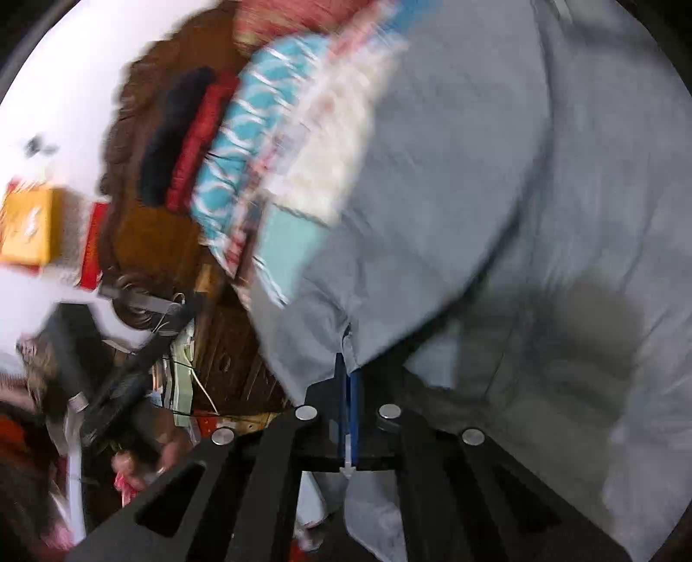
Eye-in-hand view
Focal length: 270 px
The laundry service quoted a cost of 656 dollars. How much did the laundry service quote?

656 dollars

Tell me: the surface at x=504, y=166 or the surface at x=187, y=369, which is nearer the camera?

surface at x=504, y=166

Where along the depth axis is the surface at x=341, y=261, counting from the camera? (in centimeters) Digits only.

18.4

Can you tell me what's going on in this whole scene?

A black gripper is reaching toward a large spread of grey fabric, with its tips together at a fold. Beyond it are a row of colorful textiles, including a teal and white patterned one, and a carved dark wooden piece of furniture. The view is tilted, and another dark mechanical device is blurred at the left.

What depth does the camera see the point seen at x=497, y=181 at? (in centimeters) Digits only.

10.7

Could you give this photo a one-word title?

Bedroom

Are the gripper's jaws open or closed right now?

The gripper looks closed, with its tips together at the fabric.

